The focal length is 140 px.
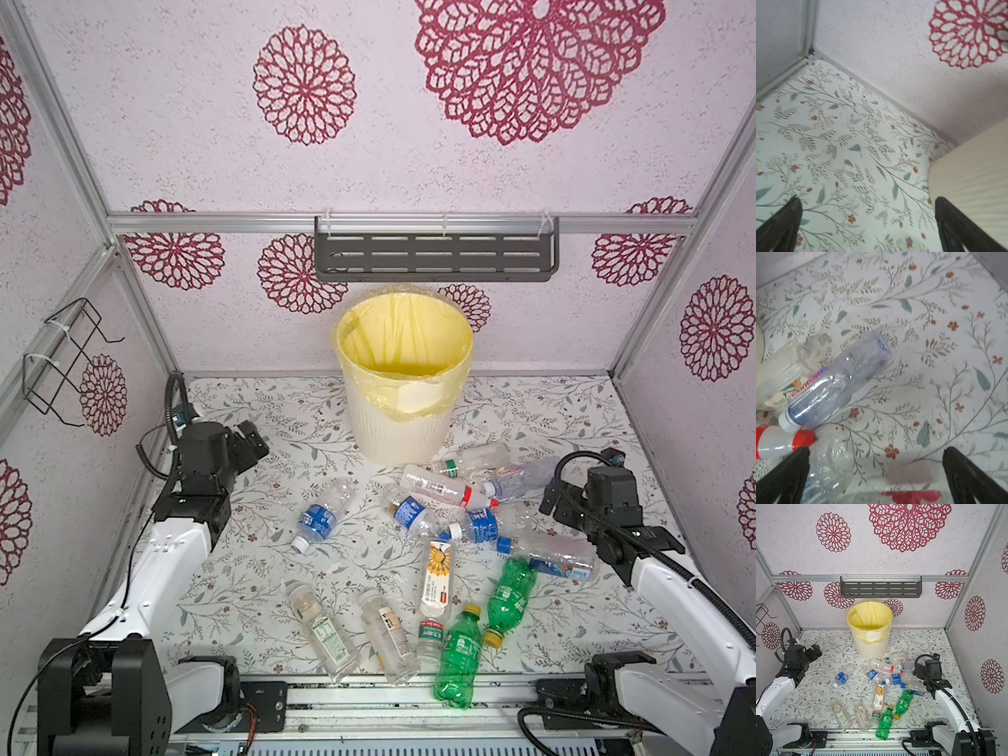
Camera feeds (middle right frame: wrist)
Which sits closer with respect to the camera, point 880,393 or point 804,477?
point 804,477

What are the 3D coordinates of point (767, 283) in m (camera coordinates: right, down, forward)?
(-0.307, -0.235, 0.360)

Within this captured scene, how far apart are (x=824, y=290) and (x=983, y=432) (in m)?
0.39

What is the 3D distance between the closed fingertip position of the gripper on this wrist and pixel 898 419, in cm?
11.6

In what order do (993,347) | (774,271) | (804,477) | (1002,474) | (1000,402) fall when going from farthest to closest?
(774,271)
(993,347)
(1000,402)
(1002,474)
(804,477)

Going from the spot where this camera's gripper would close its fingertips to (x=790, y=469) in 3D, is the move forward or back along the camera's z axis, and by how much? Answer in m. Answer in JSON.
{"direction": "back", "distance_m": 0.021}

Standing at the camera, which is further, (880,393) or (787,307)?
(787,307)

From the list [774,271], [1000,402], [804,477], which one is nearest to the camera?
[804,477]

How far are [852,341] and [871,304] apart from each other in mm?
82

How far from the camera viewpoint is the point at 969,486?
0.241 feet

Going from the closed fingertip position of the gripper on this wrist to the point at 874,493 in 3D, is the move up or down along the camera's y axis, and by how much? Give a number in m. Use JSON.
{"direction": "down", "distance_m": 0.092}

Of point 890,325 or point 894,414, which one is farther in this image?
point 890,325

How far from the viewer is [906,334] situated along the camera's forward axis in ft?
0.80

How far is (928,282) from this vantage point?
0.27 m

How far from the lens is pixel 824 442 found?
0.708 ft

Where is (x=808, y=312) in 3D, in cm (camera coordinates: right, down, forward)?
(-16.1, -13.6, 30.2)

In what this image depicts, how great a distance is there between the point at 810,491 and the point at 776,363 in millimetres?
177

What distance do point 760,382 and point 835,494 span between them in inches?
7.15

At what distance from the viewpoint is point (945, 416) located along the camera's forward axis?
0.651 feet

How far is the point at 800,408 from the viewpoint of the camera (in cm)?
18.8

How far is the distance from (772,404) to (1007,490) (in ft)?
1.07

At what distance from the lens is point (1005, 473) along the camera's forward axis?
171 millimetres

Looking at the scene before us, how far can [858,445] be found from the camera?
0.21 m

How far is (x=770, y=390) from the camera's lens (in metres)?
0.20

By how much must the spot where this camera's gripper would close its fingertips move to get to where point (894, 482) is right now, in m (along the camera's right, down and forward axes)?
(0.019, 0.079, 0.091)

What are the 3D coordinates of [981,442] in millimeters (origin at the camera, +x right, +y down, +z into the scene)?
(126, 77, 183)

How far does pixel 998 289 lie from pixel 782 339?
0.42 m
